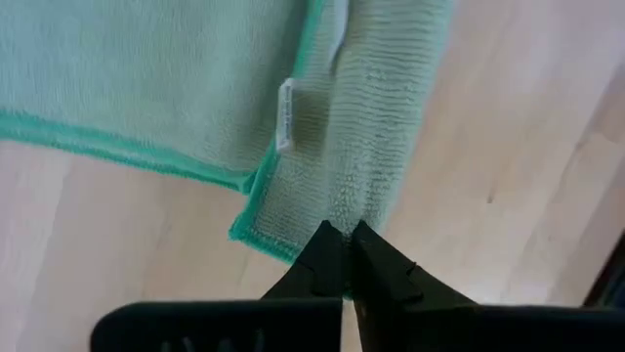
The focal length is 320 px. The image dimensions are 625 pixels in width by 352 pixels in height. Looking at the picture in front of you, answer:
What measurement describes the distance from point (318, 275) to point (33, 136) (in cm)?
14.6

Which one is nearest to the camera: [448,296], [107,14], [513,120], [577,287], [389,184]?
[448,296]

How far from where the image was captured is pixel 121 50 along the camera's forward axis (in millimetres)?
135

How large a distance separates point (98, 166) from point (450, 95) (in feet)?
0.623

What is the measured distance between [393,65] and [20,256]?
0.612 ft

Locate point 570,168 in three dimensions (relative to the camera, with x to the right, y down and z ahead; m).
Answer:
(0.187, -0.008, 0.229)

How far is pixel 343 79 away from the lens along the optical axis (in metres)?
0.109

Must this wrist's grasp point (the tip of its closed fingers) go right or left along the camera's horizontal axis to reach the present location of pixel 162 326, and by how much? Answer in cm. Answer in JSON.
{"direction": "left", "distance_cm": 2.7}

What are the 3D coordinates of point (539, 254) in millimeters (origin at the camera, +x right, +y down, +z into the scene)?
(177, 59, 247)

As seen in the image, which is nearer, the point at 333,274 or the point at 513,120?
the point at 333,274

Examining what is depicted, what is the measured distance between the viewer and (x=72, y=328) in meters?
0.165

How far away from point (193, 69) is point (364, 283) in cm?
12.2

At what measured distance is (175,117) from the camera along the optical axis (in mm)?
149

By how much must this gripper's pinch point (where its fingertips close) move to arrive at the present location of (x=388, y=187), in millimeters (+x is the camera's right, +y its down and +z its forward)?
(15, -16, 0)

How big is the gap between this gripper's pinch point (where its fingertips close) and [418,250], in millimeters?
123

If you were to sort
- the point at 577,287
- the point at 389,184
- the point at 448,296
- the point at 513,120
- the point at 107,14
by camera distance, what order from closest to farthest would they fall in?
1. the point at 448,296
2. the point at 389,184
3. the point at 107,14
4. the point at 513,120
5. the point at 577,287

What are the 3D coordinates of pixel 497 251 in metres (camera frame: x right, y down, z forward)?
(0.135, 0.054, 0.233)

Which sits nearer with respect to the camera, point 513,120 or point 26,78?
point 26,78

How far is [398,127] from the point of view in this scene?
0.351ft

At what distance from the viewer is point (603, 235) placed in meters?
0.261

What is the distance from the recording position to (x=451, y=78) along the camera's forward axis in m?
0.182

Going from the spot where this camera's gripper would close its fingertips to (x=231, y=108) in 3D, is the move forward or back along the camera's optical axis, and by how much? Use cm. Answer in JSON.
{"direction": "forward", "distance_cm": 4.4}

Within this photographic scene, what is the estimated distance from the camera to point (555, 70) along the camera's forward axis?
0.200m

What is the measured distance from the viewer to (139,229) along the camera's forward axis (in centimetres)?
15.9

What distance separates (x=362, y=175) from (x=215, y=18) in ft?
0.329

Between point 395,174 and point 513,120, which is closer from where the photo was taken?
point 395,174

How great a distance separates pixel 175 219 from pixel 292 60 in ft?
0.329
